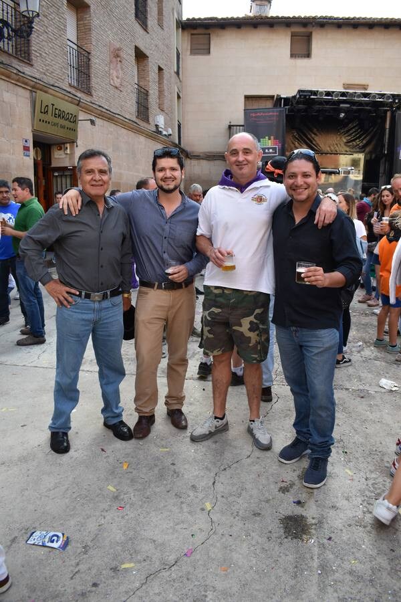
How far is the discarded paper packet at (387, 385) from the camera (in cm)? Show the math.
Endpoints: (379, 381), (398, 389)
Physical span ≈ 20.4 cm
Span in pixels = sqrt((398 - 379)^2 + (389 - 381)^2) = 21 px
Focal length ≈ 430 px
Distance from the camera = focal length * physical span / span in pixels = 430 * 20.4 / 21 = 417.7 cm
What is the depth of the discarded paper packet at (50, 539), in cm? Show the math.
Endpoints: (29, 535), (68, 543)
Physical span ≈ 20.4 cm
Span in pixels = sqrt((68 - 29)^2 + (543 - 535)^2) = 40 px
Distance from the camera = focal length * physical span / span in pixels = 430 * 20.4 / 40 = 219.3 cm
